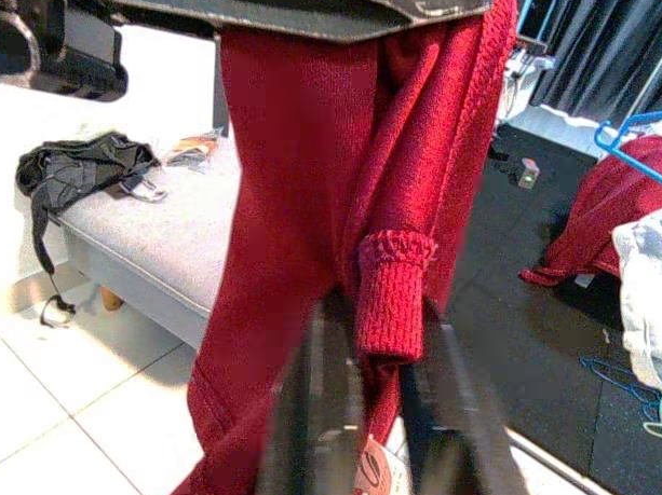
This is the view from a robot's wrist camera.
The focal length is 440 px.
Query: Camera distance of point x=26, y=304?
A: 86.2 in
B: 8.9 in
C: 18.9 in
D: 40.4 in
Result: D
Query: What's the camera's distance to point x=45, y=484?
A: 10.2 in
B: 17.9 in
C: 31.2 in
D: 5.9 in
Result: C
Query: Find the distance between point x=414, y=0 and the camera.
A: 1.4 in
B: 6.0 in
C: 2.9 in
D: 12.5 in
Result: C
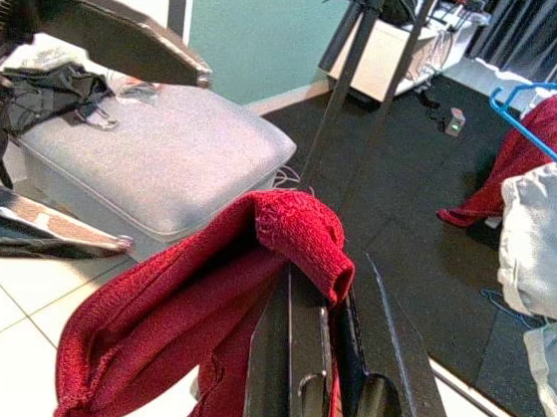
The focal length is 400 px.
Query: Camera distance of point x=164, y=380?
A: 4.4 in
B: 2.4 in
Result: A
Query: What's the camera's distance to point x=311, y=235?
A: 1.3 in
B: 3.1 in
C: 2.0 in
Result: B
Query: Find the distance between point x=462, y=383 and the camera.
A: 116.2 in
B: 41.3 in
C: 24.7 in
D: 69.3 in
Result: B
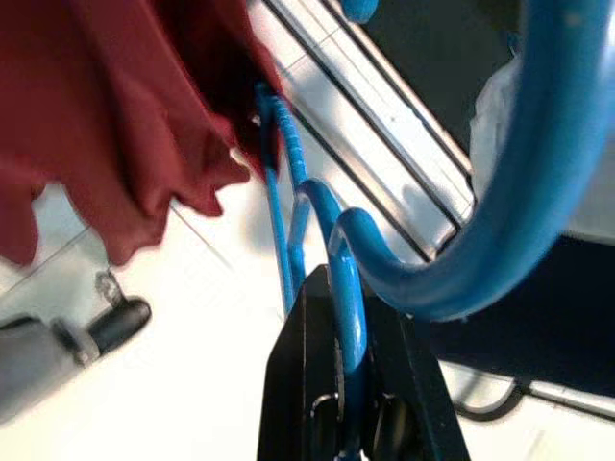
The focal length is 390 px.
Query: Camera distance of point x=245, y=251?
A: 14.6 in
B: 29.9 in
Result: B
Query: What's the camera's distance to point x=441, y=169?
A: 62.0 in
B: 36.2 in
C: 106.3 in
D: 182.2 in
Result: B
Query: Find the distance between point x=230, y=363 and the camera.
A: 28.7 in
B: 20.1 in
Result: A
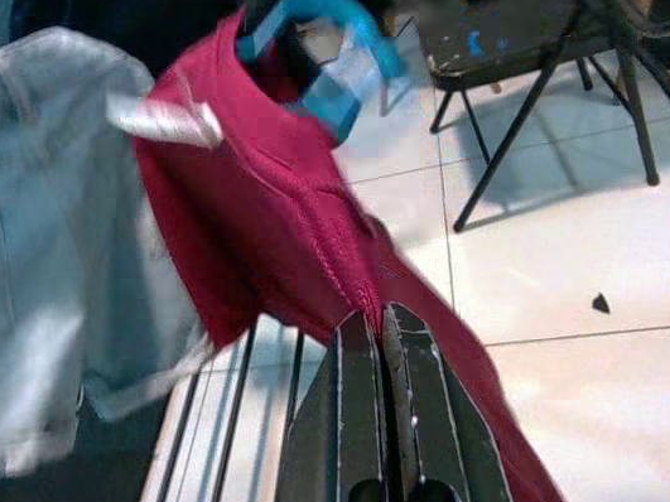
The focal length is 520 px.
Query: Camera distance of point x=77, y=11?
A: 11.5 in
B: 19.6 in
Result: B
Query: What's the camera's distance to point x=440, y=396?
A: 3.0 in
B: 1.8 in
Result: A
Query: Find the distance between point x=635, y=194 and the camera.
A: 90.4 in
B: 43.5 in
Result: B
